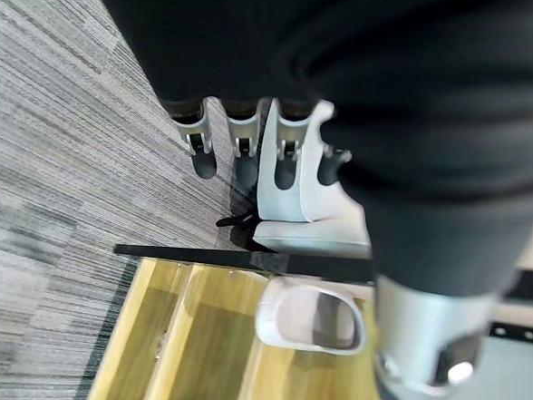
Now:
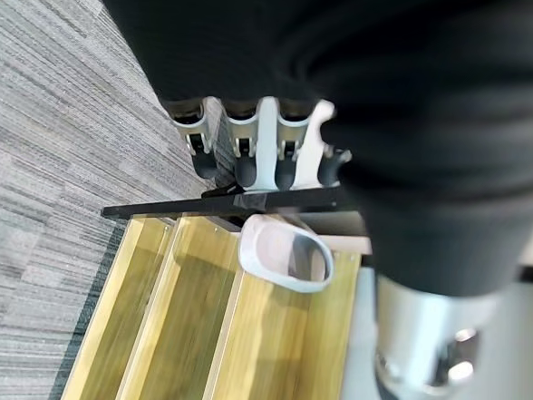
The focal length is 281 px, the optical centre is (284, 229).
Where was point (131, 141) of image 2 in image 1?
[145, 174]
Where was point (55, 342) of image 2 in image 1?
[64, 387]
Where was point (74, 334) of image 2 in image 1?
[83, 378]
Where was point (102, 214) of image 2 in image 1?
[114, 251]
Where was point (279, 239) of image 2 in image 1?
[302, 301]
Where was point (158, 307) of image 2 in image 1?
[167, 364]
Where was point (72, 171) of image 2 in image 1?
[84, 210]
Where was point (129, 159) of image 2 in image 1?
[142, 192]
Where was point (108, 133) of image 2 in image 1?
[121, 169]
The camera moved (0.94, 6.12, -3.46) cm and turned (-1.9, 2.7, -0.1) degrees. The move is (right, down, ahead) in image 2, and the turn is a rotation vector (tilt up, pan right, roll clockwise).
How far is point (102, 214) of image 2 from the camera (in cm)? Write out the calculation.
In image 1: (114, 251)
Lens distortion: small
With the camera's turn undone = (114, 251) rotated by (1.9, -2.7, 0.1) degrees = (96, 242)
Shift in y = 242 - 214 = 28 px
Pixels from centre = 242 - 229 = 13 px
Depth = (focal length * move down - pixels from centre * move ahead) / shift = (281 * 6.12 - 13 * (-3.46)) / 28 = (1719.72 - (-44.98)) / 28 = 1764.7 / 28 = 63.0 cm
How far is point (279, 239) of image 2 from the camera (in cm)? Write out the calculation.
In image 1: (302, 301)
Lens distortion: small
With the camera's turn undone = (302, 301) rotated by (1.9, -2.7, 0.1) degrees = (289, 291)
Shift in y = 291 - 239 = 52 px
Pixels from centre = 291 - 229 = 62 px
Depth = (focal length * move down - pixels from centre * move ahead) / shift = (281 * 6.12 - 62 * (-3.46)) / 52 = (1719.72 - (-214.52)) / 52 = 1934.24 / 52 = 37.2 cm
